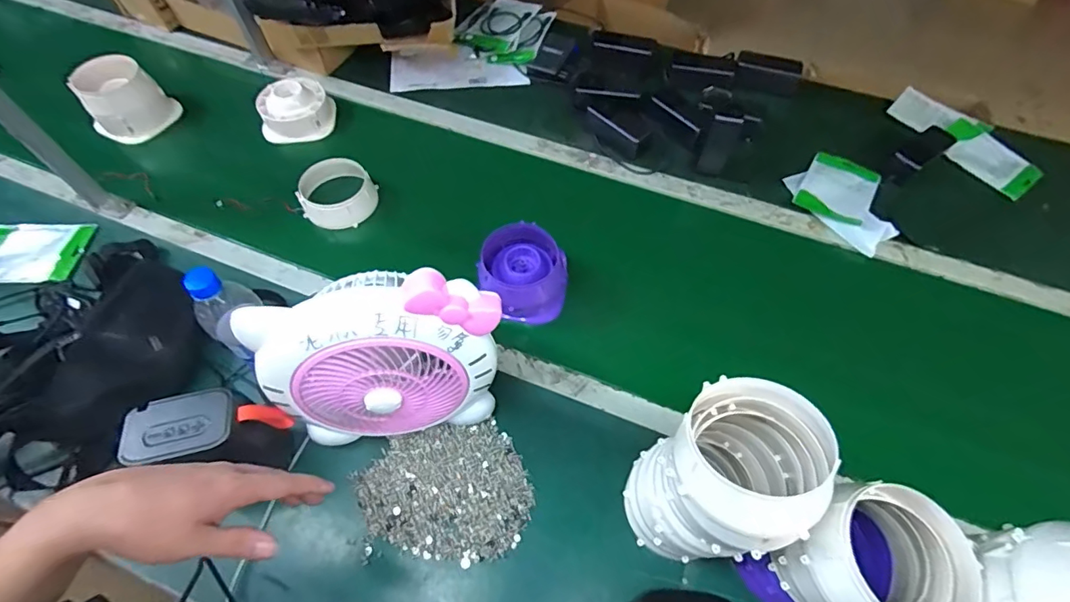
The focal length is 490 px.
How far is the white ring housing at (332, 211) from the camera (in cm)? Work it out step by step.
Edge pixels: (294, 193), (378, 193)
Physical size ≈ 14.8 cm
Size in pixels = 378 − 294 = 84 px
Depth = focal length × physical size ÷ size in pixels = 490 × 14.8 ÷ 84 = 86.3 cm
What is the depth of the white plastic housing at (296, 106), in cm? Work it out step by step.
Edge pixels: (256, 109), (337, 109)
Physical size ≈ 16.0 cm
Size in pixels = 337 − 256 = 81 px
Depth = focal length × physical size ÷ size in pixels = 490 × 16.0 ÷ 81 = 96.8 cm
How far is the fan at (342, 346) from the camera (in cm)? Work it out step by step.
Edge pixels: (219, 339), (498, 295)
Physical size ≈ 33.8 cm
Size in pixels = √((498 − 219)² + (339 − 295)²) = 282 px
Depth = focal length × physical size ÷ size in pixels = 490 × 33.8 ÷ 282 = 58.7 cm
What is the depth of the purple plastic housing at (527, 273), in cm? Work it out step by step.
Edge pixels: (522, 221), (522, 323)
Physical size ≈ 15.9 cm
Size in pixels = 323 − 221 = 102 px
Depth = focal length × physical size ÷ size in pixels = 490 × 15.9 ÷ 102 = 76.4 cm
